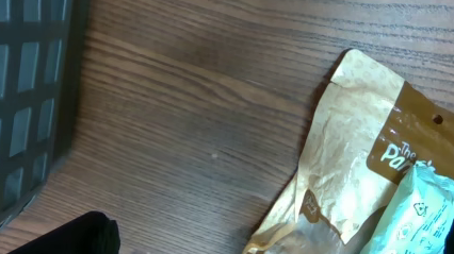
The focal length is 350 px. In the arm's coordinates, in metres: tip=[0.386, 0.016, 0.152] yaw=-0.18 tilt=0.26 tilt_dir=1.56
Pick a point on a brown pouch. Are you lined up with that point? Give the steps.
Brown pouch: pixel (362, 163)
Where the gripper would land: (285, 114)
Offset right in the image ≈ 0.050 m
Offset up in the image ≈ -0.023 m
Image right, in the arm's axes = (cos(yaw), sin(yaw)) = (cos(-0.18), sin(-0.18)) = (0.984, -0.179)
Image up, in the arm's axes = (-sin(yaw), cos(yaw)) = (0.179, 0.984)
Move = offset right × image right + offset up × image up = 0.050 × (0.984, -0.179) + (-0.023) × (0.179, 0.984) = (0.045, -0.032) m
Target = tip + move = (0.386, 0.016) + (0.045, -0.032) = (0.431, -0.016) m
Distance to move = √(0.045² + (-0.032)²) = 0.055 m
Lined up (within 0.02 m)? 0.055 ≥ 0.02, so no
